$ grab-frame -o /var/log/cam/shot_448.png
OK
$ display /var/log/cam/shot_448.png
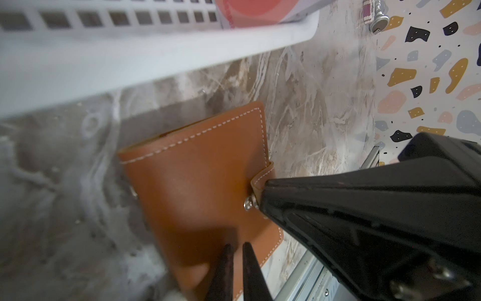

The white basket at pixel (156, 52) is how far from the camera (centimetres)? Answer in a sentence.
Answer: The range from the camera to the white basket at pixel (156, 52) is 3.9 centimetres.
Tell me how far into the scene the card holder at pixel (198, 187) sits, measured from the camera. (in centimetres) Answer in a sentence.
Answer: The card holder at pixel (198, 187) sits 7.9 centimetres from the camera.
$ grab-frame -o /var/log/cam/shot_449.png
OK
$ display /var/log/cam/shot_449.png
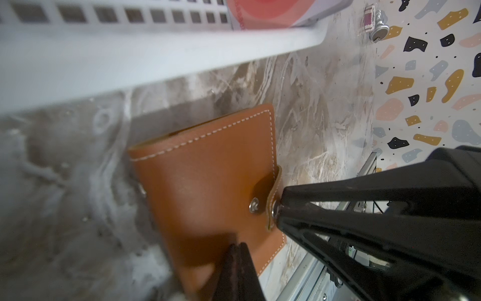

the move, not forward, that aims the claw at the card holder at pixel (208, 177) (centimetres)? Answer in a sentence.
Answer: To line the gripper up with the card holder at pixel (208, 177), it should move 1.3 centimetres to the left and 4.5 centimetres up.
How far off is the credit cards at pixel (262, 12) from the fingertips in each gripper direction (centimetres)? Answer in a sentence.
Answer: In the end effector's own frame, reaching the credit cards at pixel (262, 12) takes a move of 1.4 centimetres to the right, 11.1 centimetres up and 4.6 centimetres forward.
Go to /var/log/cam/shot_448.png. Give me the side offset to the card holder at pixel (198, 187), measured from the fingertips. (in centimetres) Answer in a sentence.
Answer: The lateral shift required before the jaws line up with the card holder at pixel (198, 187) is 1.8 centimetres to the left.
